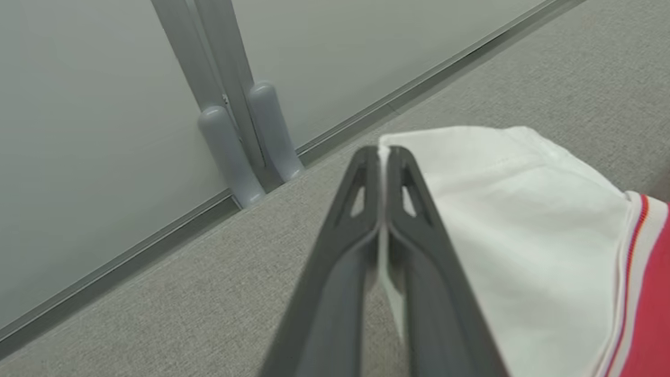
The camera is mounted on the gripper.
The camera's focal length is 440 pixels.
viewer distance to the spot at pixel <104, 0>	41.1 centimeters
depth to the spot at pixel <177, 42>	48.5 centimeters
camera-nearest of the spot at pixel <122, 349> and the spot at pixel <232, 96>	the spot at pixel <122, 349>
